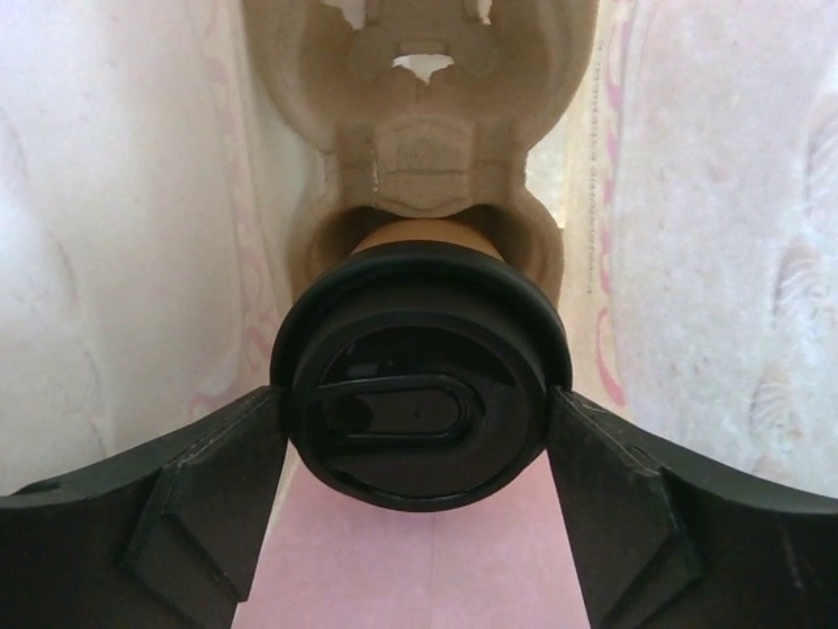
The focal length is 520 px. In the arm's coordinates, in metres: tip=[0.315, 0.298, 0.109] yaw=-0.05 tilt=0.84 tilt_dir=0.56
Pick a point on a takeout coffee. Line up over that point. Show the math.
Takeout coffee: pixel (419, 393)
Spot straight below the gripper: (406, 377)
Gap right in the image ≈ -0.010 m (as if seen from straight overhead; perspective puts the point's pixel right of the landing spot)
Gap up in the image ≈ 0.007 m (as if seen from straight overhead; perspective puts the point's pixel below the landing spot)
Image right, in the arm's axes = (cos(yaw), sin(yaw)) = (cos(-0.05), sin(-0.05)) = (0.999, -0.050)
Image up, in the arm's axes = (-sin(yaw), cos(yaw)) = (0.050, 0.999)
Move = gap right × image right + gap up × image up = -0.010 × (0.999, -0.050) + 0.007 × (0.050, 0.999) = (-0.010, 0.007) m
New position = tip + move = (0.315, 0.298) + (-0.010, 0.007) = (0.305, 0.305) m
Distance to move = √((-0.010)² + 0.007²) = 0.012 m
Lined up already (within 0.02 m)? 0.012 < 0.02, so yes
